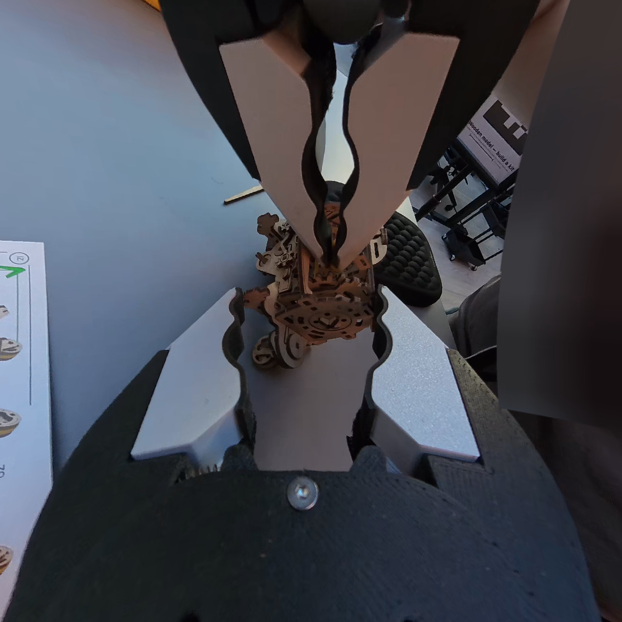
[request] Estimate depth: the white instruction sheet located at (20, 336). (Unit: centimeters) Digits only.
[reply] 11.4
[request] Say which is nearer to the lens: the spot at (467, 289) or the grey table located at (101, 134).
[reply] grey table located at (101, 134)
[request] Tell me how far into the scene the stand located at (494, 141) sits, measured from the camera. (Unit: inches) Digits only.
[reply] 28.1
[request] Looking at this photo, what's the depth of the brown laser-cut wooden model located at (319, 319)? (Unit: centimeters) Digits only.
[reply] 14.4
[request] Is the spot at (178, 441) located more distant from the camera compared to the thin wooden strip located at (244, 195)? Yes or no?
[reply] no
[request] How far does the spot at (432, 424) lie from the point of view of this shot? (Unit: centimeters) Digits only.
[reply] 6.6
